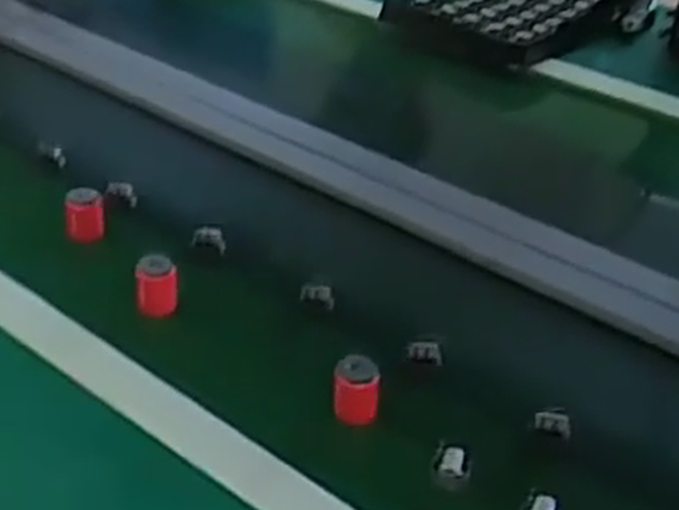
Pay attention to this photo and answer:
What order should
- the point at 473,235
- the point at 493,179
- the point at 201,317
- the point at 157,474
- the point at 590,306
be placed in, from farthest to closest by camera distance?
the point at 493,179
the point at 473,235
the point at 590,306
the point at 201,317
the point at 157,474

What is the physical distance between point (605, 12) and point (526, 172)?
0.806 ft

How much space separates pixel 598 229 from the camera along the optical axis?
4.540ft

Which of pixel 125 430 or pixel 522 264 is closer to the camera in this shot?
pixel 125 430

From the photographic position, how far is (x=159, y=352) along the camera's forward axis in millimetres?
913

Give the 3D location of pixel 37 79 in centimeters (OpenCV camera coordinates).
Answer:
(-48.2, -28.1, 166.5)

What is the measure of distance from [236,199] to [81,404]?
80.4cm

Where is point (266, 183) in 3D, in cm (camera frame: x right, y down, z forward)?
(-10.4, -10.3, 151.0)

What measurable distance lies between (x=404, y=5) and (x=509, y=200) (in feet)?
1.047

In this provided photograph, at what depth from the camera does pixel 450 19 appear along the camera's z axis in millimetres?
1344

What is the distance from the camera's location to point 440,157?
1.948m

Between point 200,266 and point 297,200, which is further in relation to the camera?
point 297,200

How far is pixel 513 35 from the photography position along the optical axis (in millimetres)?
1297

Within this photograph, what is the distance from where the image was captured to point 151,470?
719 millimetres

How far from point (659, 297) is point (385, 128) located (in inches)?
42.22

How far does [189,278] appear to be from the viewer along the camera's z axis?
915 mm

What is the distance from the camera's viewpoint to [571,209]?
4.659 ft

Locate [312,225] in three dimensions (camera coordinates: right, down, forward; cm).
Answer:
(-3.8, -4.1, 146.7)

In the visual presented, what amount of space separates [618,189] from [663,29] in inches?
8.73

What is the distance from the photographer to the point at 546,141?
145.2cm

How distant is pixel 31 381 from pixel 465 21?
0.790 m

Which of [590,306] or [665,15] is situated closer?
[590,306]

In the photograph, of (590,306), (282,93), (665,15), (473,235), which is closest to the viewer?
(590,306)
